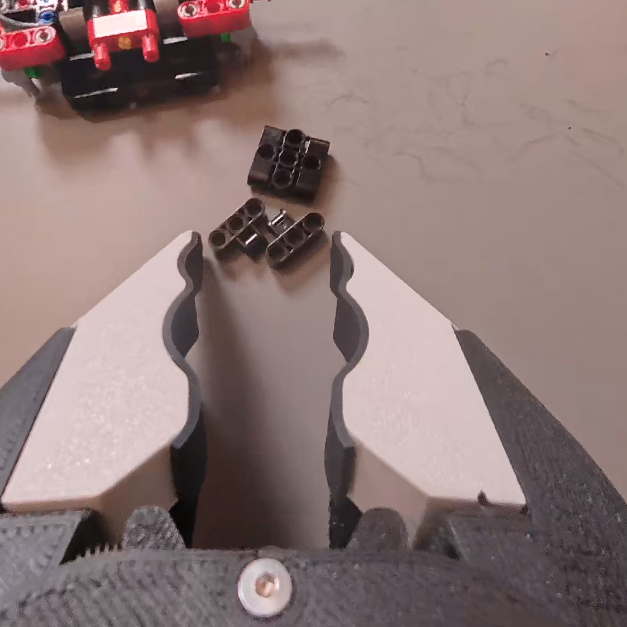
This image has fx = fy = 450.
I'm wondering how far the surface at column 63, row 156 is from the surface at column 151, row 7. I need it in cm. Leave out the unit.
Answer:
6.1
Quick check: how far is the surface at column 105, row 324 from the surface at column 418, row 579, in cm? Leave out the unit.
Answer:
7.2
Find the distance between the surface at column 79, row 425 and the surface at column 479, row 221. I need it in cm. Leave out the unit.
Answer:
14.0
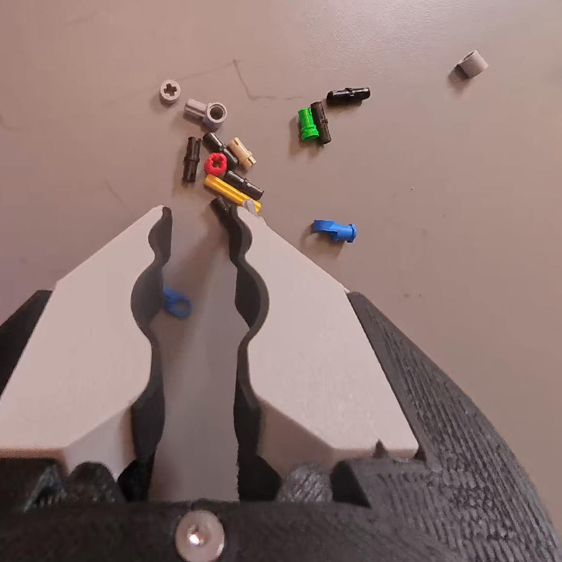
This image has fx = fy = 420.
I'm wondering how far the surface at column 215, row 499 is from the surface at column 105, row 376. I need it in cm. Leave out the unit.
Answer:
11.3
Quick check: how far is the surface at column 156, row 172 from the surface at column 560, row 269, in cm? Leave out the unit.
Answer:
17.7
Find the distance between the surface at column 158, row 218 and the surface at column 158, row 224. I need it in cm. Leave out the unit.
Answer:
0.4
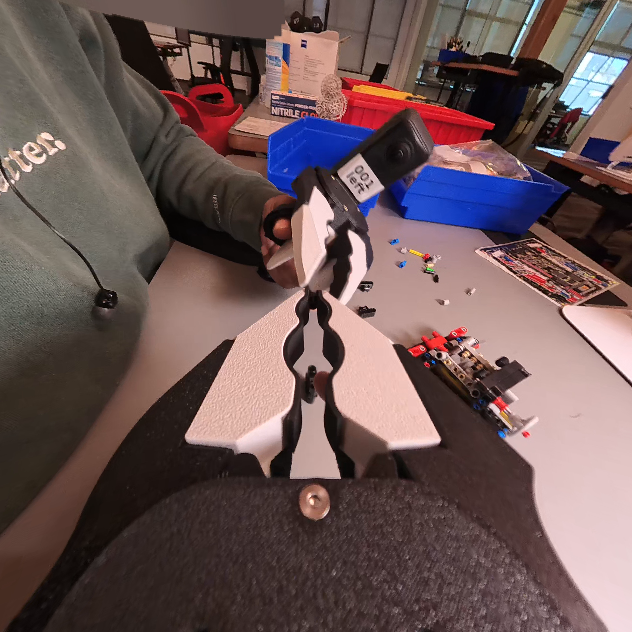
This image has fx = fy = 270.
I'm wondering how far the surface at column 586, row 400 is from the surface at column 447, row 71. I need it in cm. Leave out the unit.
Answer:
404.3
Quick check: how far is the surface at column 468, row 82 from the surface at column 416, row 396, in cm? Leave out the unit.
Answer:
388.9
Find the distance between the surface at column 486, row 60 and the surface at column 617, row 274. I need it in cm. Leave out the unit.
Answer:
234.4
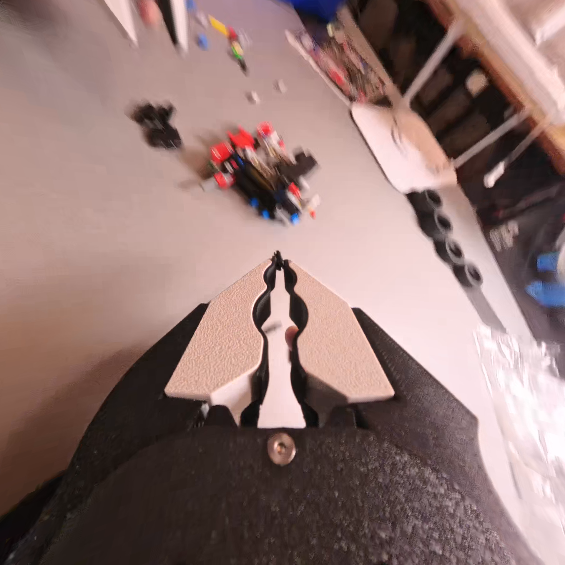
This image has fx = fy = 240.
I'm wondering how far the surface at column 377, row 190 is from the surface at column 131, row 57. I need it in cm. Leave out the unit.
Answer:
31.8
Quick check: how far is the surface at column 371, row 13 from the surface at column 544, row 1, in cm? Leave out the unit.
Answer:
295.6
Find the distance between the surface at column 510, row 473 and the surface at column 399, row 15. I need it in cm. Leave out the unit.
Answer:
249.5
